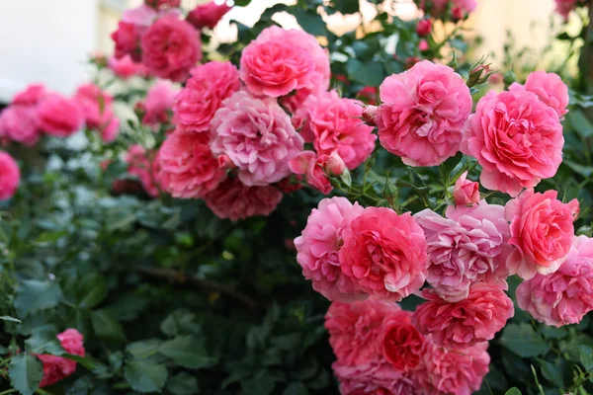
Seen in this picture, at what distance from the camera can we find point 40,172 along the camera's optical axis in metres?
1.72

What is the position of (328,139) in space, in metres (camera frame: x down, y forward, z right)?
(-0.07, 0.64, 0.04)

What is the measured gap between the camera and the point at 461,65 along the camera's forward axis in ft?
2.95

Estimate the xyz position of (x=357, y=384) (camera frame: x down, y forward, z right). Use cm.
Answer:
(23, 67, 7)

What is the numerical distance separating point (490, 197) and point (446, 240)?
5.5 inches

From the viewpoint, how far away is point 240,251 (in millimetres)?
1198

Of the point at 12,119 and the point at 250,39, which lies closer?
the point at 250,39

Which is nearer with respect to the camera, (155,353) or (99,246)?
(155,353)

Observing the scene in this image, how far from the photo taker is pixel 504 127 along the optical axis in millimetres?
504

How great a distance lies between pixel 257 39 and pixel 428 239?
13.8 inches

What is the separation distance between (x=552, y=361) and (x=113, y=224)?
83 cm

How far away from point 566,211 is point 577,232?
0.30 ft

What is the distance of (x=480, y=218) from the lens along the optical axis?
51cm

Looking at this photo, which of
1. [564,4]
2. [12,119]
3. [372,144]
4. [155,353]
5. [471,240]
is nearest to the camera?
[471,240]

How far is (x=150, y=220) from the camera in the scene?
1.12 metres

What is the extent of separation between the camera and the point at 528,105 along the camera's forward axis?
0.52 m

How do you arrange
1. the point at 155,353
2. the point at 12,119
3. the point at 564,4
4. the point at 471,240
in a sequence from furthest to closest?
1. the point at 12,119
2. the point at 564,4
3. the point at 155,353
4. the point at 471,240

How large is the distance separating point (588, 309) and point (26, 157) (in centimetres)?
170

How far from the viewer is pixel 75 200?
59.9 inches

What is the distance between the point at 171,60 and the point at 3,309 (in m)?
0.45

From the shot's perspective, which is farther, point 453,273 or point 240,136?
point 240,136

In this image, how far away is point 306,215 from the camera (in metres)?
0.78

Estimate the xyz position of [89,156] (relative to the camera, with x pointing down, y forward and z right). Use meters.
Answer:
(-0.13, 1.73, -0.65)
